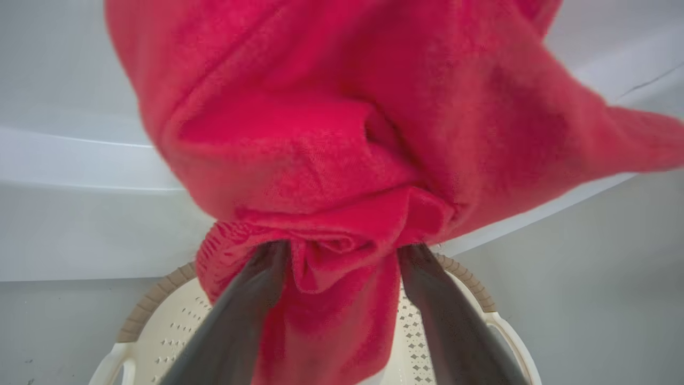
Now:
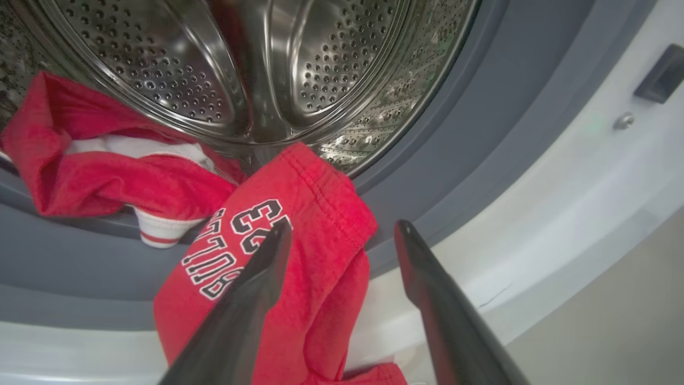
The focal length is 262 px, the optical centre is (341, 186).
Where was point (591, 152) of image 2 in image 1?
out of view
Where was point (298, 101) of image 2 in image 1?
out of view
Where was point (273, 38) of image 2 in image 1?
out of view
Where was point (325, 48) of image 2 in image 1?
out of view
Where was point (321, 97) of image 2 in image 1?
out of view
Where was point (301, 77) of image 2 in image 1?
out of view
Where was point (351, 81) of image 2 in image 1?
out of view
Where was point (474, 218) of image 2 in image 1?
out of view
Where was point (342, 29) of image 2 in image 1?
out of view
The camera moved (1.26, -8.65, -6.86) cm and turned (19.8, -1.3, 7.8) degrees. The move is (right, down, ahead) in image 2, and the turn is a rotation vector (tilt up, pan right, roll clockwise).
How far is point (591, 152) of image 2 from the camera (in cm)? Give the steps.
Match in image 1: out of view, so can't triangulate
Depth by eye ≈ 12.0 cm
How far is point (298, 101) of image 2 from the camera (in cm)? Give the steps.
Match in image 1: out of view, so can't triangulate
Depth by eye ≈ 43.9 cm
